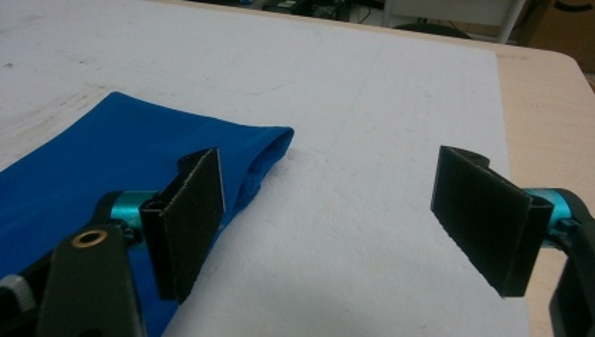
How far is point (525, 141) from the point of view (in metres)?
0.265

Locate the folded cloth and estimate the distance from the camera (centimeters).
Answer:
(105, 174), 20.4 centimeters

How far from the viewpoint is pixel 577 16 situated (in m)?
1.485

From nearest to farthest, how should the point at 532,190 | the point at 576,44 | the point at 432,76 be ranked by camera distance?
the point at 532,190
the point at 432,76
the point at 576,44

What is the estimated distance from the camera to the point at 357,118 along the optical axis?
0.255 metres

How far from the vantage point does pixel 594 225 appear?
0.220 feet

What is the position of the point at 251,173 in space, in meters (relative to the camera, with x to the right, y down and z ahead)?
(-0.029, 0.003, 0.195)

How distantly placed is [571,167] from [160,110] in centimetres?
33.4

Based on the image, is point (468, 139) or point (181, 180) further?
point (468, 139)

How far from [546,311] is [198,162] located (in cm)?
17.6

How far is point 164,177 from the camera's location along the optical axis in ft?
0.659

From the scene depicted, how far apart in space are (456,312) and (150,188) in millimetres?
184

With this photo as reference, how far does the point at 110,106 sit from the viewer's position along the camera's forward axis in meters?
0.260

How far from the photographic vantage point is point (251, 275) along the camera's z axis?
15.6cm

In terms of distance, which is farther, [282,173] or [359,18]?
[359,18]

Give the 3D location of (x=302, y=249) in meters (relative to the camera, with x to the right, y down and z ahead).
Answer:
(0.003, 0.044, 0.167)

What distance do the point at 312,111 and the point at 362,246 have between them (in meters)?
0.133

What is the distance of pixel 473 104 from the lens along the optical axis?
0.270 m
